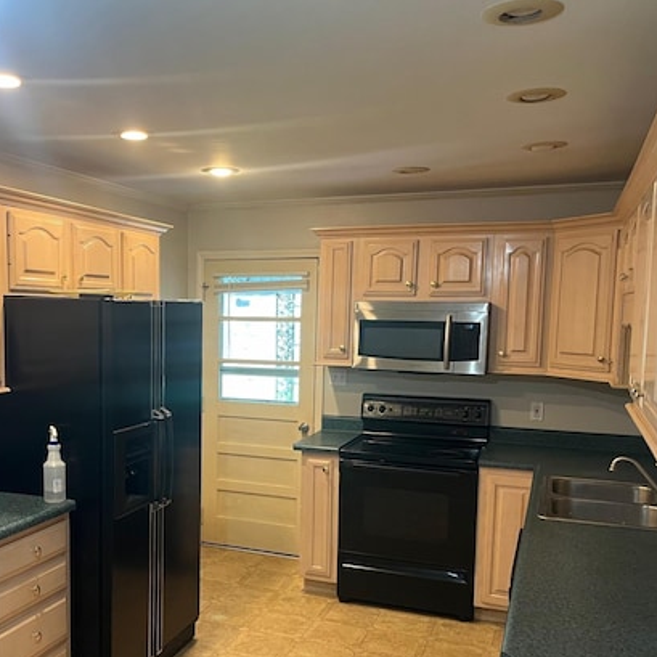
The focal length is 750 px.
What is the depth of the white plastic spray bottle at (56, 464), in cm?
298.4
